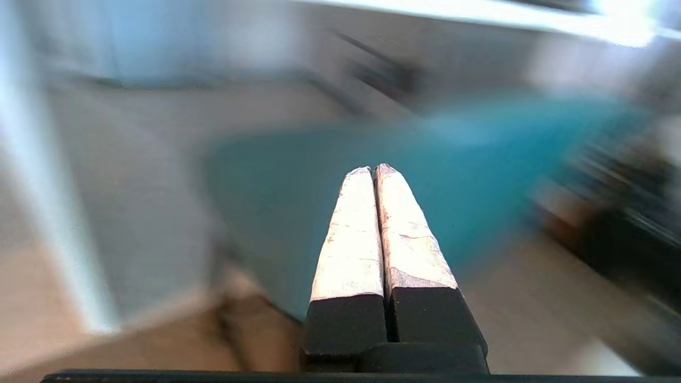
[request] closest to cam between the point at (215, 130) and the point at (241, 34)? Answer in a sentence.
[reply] That's the point at (215, 130).
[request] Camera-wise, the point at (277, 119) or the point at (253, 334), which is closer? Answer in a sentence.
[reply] Pretty sure it's the point at (253, 334).
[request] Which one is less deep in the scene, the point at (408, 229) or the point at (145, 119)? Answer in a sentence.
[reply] The point at (408, 229) is nearer.
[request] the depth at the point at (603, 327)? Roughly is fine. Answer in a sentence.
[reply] It's about 4 feet away.
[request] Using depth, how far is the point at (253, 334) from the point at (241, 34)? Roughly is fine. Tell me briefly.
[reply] Looks like 7 feet.
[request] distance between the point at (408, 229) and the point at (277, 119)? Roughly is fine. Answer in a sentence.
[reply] The distance is about 7 feet.
